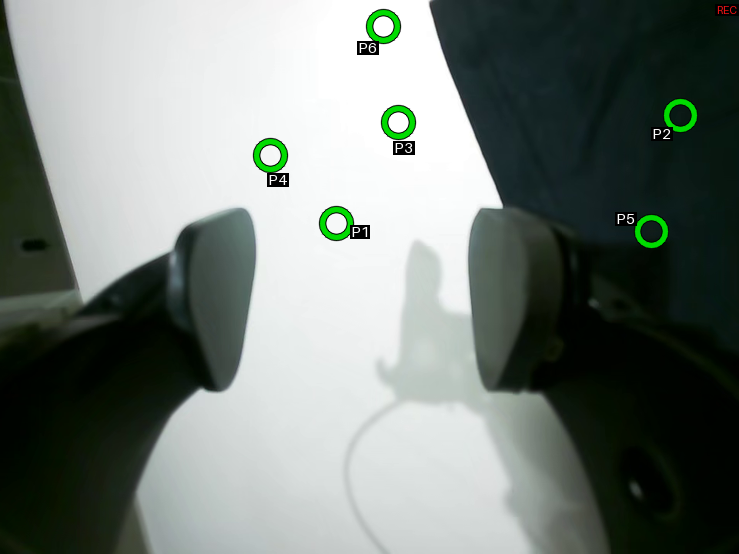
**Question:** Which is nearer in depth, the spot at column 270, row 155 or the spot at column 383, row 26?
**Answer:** Comparing how far the spot at column 270, row 155 and the spot at column 383, row 26 are from the camera, the nearer is the spot at column 383, row 26.

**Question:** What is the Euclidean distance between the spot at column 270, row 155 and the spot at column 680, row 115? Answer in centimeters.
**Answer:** As the crow flies, the spot at column 270, row 155 to the spot at column 680, row 115 is 25.0 cm.

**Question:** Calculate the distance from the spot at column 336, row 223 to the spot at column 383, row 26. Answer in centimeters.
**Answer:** Measured in 3D, the distance from the spot at column 336, row 223 to the spot at column 383, row 26 is 12.2 cm.

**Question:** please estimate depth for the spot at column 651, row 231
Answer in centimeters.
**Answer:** From the viewpoint of this photo, the spot at column 651, row 231 is 17.7 cm away.

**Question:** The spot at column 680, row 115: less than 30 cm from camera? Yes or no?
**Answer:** Yes

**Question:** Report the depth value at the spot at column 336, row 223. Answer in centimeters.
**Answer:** The scene depth at the spot at column 336, row 223 is 28.2 cm.

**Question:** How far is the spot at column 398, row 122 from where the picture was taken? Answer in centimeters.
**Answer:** Along the camera's viewing axis, the spot at column 398, row 122 is 24.9 cm out.

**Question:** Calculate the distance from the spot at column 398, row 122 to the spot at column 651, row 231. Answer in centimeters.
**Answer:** The straight-line distance between the spot at column 398, row 122 and the spot at column 651, row 231 is 14.5 cm.

